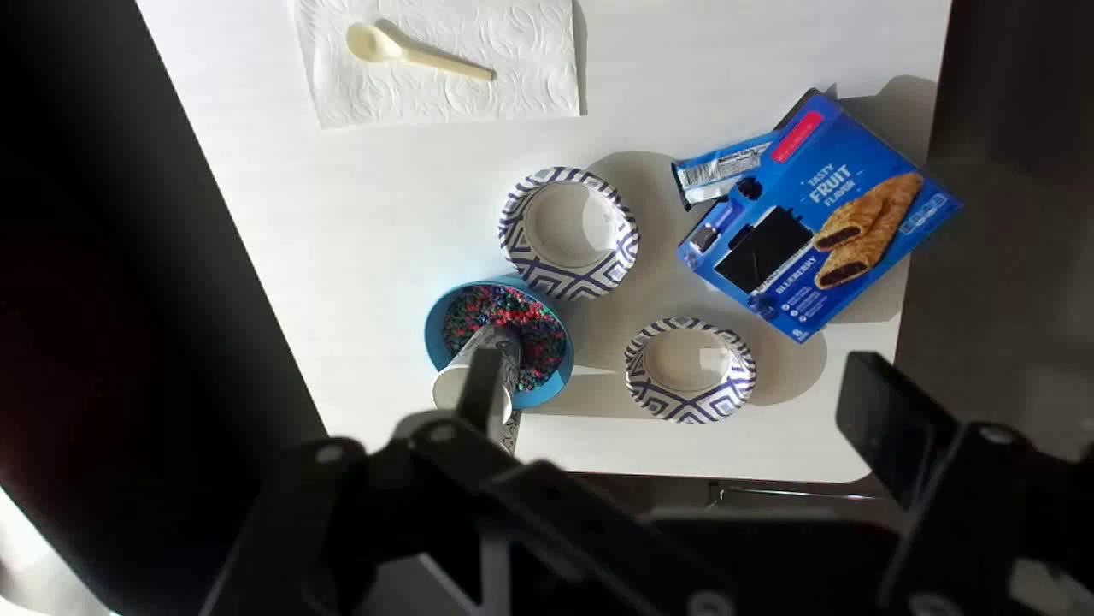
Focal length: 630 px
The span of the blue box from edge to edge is 19.1 centimeters.
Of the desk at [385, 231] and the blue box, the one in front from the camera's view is the blue box.
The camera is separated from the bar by 59.1 centimeters.
